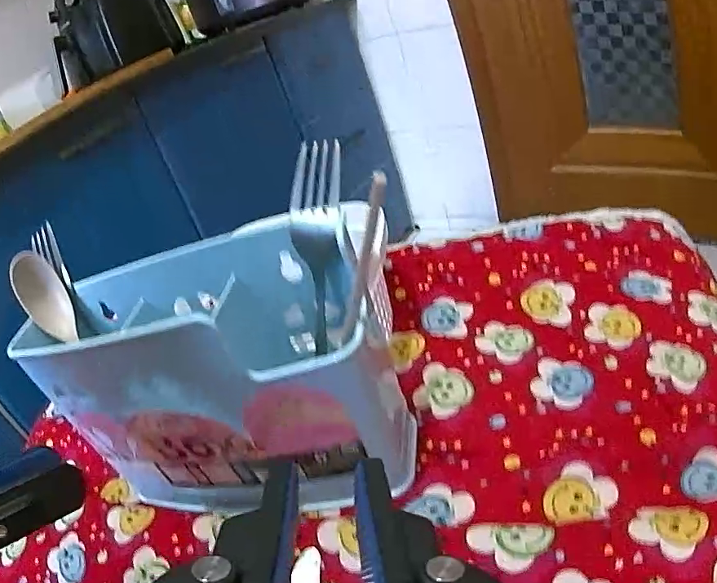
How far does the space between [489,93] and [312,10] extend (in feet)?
1.642

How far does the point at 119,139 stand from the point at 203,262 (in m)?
0.615

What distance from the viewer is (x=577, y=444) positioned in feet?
0.788

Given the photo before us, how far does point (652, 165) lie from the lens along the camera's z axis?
1139mm

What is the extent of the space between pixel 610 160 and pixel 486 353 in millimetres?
1130

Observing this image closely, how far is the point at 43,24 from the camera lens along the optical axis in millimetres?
984

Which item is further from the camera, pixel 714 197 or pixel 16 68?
pixel 714 197

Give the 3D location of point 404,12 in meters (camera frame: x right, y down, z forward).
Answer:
(0.137, -0.765, 1.216)

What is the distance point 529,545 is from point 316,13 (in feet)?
4.153

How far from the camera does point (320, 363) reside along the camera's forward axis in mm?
200

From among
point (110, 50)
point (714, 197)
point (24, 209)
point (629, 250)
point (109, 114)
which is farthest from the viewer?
point (714, 197)

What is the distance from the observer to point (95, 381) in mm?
214

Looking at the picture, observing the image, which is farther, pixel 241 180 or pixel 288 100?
pixel 288 100

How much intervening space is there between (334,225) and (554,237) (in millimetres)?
234

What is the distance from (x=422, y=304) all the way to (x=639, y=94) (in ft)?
3.557

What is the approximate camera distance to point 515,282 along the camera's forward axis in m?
0.360

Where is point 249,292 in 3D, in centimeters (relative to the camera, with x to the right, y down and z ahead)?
(-5.6, 0.0, 25.3)

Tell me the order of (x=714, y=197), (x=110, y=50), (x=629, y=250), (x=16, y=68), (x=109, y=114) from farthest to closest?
(x=714, y=197)
(x=16, y=68)
(x=110, y=50)
(x=109, y=114)
(x=629, y=250)

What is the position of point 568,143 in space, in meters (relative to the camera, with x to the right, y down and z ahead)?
(0.565, -0.406, 1.222)

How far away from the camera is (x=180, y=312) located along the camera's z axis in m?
0.267

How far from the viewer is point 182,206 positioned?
0.850 meters

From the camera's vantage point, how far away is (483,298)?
0.358 metres

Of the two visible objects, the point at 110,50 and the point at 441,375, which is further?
the point at 110,50
